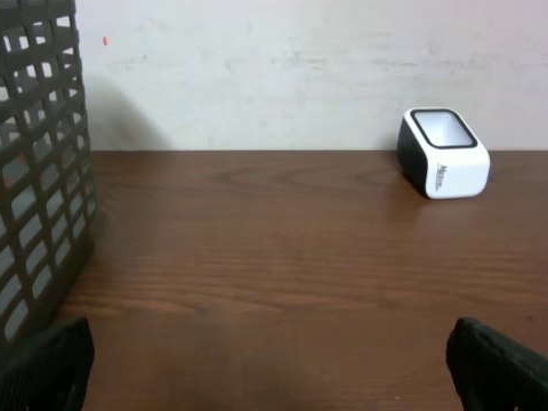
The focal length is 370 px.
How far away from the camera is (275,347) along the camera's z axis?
29.0cm

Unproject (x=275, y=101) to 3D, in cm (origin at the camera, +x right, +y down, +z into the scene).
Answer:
(0.2, -16.3, 58.1)

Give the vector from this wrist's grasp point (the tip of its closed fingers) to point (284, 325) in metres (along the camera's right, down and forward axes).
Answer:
(0.011, 0.066, 0.214)

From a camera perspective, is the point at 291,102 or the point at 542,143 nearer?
the point at 291,102

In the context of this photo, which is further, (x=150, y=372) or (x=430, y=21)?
(x=430, y=21)

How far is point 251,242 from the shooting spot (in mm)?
405

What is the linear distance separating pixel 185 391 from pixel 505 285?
0.305 m

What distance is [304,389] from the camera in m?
0.261

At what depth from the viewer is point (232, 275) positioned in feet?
1.179

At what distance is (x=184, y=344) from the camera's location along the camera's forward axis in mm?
291

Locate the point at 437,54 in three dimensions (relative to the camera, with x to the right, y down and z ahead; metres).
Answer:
(0.246, -0.228, 0.557)

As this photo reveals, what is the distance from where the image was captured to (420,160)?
1.601 ft

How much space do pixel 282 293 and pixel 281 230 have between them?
0.331ft

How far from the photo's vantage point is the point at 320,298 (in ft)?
1.105

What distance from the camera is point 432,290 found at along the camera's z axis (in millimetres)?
347

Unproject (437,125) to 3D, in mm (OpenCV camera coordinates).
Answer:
(227, -112, 514)

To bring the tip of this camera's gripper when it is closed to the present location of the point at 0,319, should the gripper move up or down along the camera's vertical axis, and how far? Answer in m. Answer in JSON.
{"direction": "down", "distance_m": 0.035}

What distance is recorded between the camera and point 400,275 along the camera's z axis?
36.5 cm

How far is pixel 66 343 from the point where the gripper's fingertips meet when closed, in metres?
0.047

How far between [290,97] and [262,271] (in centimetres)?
32.0

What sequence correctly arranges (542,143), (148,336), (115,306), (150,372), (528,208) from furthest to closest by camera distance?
1. (542,143)
2. (528,208)
3. (115,306)
4. (148,336)
5. (150,372)

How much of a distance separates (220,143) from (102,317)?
1.203 ft

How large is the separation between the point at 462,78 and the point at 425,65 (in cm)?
6.7

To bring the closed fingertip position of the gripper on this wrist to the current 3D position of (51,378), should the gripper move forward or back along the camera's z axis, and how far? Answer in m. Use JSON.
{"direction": "back", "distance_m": 0.017}

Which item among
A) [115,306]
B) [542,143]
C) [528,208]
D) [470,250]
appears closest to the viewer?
[115,306]

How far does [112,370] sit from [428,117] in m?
0.488

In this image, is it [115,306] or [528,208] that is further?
[528,208]
